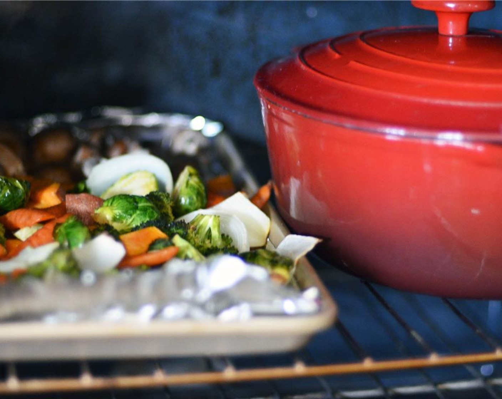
Between the sliced carrot located at (39, 237) and the onion slice located at (128, 166), which is nearer the lens?
Answer: The sliced carrot.
I need the length of the onion slice located at (128, 166). No need to be exact.
Answer: 0.05 m.
Checking: how far is the green vegetable located at (126, 212) from my camera right now? No need to be exact.
Answer: 0.61 m.
How long is it, the green vegetable located at (126, 212)? No need to be exact.
Answer: 0.04 m.
What's the distance between the sliced carrot located at (39, 237) and the green vegetable located at (126, 212)? No need to be exact.
Answer: 0.06 m.
